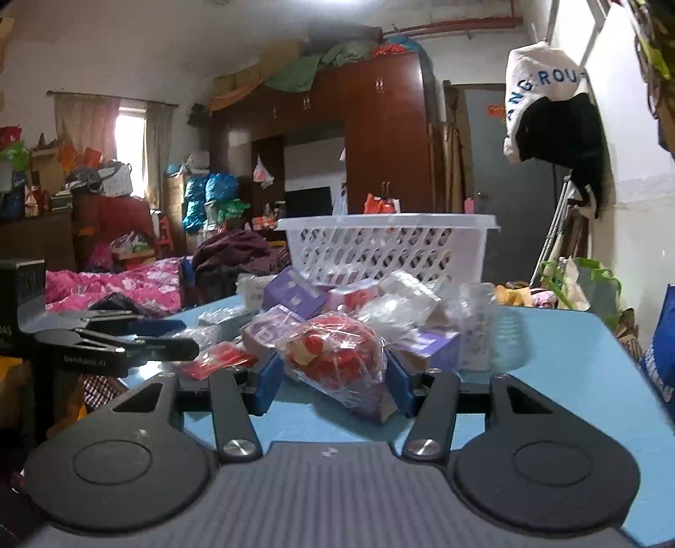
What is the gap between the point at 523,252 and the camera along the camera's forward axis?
2.387m

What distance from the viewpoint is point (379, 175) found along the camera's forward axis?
2.606 metres

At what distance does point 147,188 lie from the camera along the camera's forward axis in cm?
330.1

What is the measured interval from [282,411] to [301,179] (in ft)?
11.899

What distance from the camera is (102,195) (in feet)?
7.988

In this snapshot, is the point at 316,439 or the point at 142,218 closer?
the point at 316,439

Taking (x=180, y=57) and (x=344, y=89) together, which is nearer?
(x=344, y=89)

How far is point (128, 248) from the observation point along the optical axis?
8.497 feet

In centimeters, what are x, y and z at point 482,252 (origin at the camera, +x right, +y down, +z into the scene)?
(16.8, -3.3, 32.6)

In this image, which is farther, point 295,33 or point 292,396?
point 295,33

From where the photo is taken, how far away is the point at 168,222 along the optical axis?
3.515 metres

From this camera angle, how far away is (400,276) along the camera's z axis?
0.282 m

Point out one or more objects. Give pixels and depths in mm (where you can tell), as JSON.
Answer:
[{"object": "clear-wrapped red packet", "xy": [333, 354]}, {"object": "blue bag", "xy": [657, 359]}, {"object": "wardrobe", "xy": [380, 135], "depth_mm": 2520}]

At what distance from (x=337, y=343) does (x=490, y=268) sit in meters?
2.800

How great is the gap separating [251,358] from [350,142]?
276.9 cm

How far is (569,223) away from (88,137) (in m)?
4.363

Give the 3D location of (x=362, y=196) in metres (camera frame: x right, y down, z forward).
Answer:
(0.253, -0.755, 2.728)

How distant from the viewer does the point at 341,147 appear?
3.217 meters
